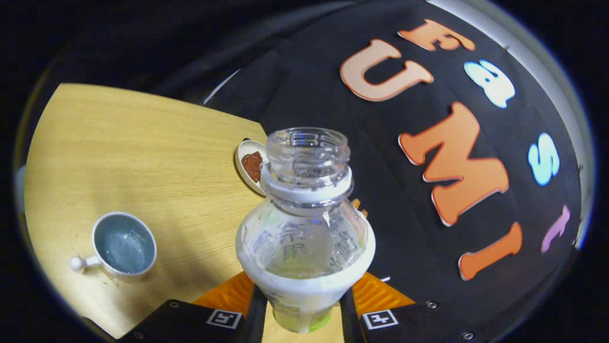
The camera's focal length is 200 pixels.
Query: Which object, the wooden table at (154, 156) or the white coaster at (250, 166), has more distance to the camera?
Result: The white coaster.
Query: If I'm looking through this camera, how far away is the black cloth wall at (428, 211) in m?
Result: Somewhere near 0.499 m.
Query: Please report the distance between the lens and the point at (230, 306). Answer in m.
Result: The depth is 0.074 m.
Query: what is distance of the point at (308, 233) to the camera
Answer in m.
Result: It's roughly 0.074 m from the lens.
